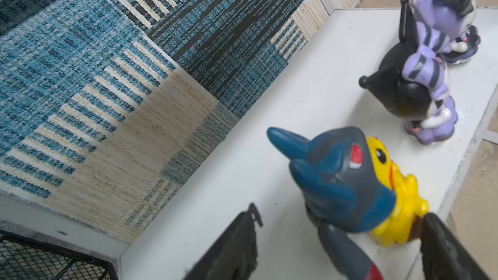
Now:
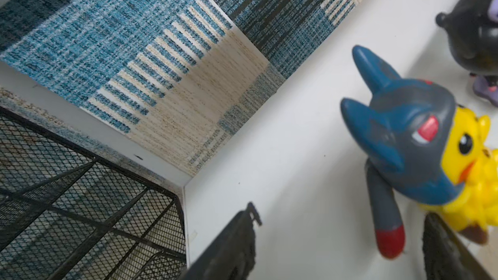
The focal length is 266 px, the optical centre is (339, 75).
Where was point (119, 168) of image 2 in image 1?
[34, 242]
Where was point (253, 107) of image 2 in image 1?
[202, 150]
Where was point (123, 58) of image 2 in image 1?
[42, 113]
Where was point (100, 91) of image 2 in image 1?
[10, 153]
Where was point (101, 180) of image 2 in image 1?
[9, 260]
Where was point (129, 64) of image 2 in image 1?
[50, 118]
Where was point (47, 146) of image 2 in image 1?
out of view
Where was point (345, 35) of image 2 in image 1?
[293, 76]
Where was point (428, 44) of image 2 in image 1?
hidden
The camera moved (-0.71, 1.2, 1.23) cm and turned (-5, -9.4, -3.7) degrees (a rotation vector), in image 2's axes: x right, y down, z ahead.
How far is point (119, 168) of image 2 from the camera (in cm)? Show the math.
Same point in image 1: (34, 242)
Lens distortion: small, but non-square pixels can throw off triangulation
Depth by eye ≈ 34.1 cm
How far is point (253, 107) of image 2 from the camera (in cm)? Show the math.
Same point in image 1: (202, 150)
Lens distortion: small
With the camera's turn undone = (202, 150) rotated by (5, 9.4, 3.7) degrees = (252, 115)
Parallax in y = 115 − 107 = 8 px, too small to triangulate
Depth by eye ≈ 46.8 cm
